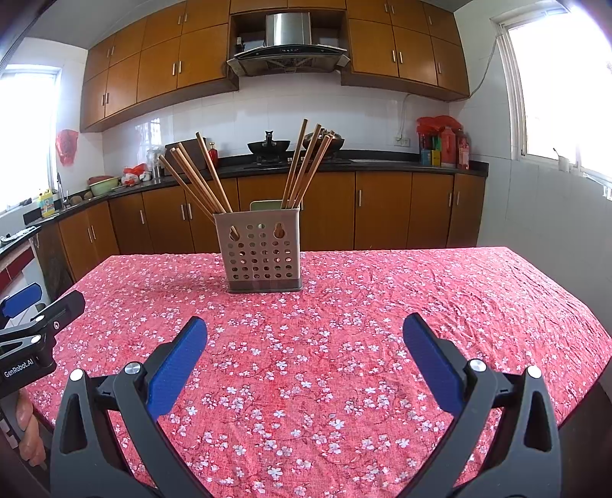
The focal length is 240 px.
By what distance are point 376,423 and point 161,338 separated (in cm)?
29.6

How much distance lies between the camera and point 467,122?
1.52m

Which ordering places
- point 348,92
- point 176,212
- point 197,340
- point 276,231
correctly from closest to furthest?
point 197,340 → point 276,231 → point 176,212 → point 348,92

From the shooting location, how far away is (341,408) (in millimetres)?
192

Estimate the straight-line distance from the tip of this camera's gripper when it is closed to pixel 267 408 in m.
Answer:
0.14

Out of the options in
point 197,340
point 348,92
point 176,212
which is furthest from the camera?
point 348,92

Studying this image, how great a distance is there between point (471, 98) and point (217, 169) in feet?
7.56

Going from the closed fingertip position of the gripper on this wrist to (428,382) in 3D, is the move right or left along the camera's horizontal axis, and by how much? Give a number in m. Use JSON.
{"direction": "right", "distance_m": 0.049}

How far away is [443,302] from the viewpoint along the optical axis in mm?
340

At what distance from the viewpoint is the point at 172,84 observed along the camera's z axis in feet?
4.10

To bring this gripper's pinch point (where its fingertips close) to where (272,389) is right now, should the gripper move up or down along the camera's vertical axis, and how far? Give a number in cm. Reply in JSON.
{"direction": "down", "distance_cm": 11.1}

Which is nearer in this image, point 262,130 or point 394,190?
point 394,190

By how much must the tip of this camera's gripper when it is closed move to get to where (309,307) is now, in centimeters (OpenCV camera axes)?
(0.4, 5.2, 22.5)

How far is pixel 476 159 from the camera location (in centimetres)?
153.8

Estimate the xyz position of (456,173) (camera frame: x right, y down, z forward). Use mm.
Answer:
(1127, -564, 1438)

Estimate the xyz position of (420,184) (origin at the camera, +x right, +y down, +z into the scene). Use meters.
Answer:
(0.804, -0.451, 1.471)

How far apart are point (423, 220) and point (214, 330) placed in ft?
5.41

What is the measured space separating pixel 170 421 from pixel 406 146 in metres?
2.31

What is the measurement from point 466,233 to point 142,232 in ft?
8.44

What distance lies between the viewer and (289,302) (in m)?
0.37

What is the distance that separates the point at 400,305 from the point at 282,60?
178.9 centimetres

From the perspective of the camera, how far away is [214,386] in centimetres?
21.4

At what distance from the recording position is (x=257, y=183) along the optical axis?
1.42 metres

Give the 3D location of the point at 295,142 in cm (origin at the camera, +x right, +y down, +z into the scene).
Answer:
(-8.6, -89.5, 184.4)

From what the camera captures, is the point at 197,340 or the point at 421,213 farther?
the point at 421,213

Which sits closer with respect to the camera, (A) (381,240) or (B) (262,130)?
(A) (381,240)

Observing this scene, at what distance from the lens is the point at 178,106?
5.349 feet
